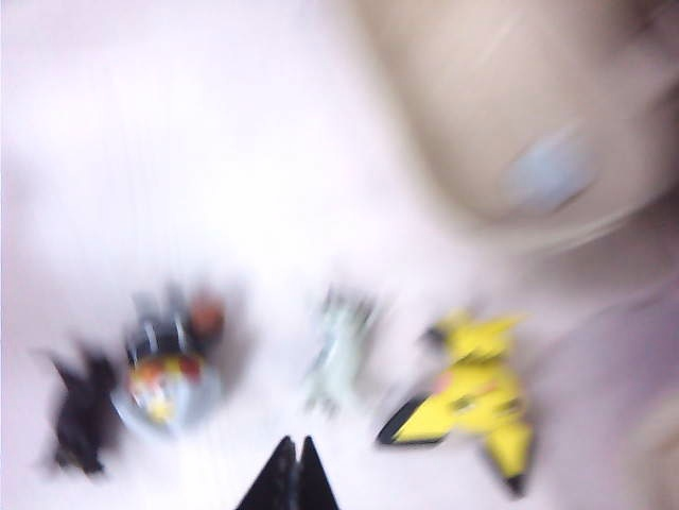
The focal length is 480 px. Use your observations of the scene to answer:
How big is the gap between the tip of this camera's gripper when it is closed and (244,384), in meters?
0.137

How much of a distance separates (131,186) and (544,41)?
230 millimetres

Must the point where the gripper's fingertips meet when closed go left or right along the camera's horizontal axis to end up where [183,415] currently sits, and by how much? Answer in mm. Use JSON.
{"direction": "left", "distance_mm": 65}

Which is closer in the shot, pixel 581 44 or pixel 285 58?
pixel 581 44

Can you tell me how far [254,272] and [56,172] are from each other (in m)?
0.124

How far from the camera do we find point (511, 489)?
20.9 centimetres

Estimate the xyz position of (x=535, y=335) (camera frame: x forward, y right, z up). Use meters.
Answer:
(0.227, 0.089, -0.038)

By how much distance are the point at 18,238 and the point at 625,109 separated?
1.059 ft

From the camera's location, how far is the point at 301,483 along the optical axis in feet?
0.264

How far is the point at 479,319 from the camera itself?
0.754 ft

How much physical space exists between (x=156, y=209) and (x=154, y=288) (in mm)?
42

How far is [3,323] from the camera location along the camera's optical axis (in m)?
0.238

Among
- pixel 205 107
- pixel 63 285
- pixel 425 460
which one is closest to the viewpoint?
pixel 425 460

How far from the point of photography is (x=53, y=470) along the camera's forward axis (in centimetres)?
21.8

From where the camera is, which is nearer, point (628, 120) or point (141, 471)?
point (141, 471)

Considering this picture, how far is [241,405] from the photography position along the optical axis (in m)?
0.223

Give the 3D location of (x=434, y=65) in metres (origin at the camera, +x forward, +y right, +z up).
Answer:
(0.267, 0.049, 0.104)

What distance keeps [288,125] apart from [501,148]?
11.5 centimetres

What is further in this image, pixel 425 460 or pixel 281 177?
pixel 281 177

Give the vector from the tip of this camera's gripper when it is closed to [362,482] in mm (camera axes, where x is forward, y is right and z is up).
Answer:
(116, 16, -63)

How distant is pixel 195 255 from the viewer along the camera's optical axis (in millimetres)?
245

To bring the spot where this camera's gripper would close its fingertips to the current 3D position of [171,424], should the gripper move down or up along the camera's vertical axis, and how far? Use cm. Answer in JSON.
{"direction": "down", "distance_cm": 4.0}

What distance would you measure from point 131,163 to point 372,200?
132mm

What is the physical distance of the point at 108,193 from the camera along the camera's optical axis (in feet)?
0.843

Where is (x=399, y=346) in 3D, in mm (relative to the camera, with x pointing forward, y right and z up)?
(228, 25, -44)

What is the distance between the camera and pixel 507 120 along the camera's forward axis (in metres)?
0.258

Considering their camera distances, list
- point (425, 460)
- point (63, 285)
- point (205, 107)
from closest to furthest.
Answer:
point (425, 460)
point (63, 285)
point (205, 107)
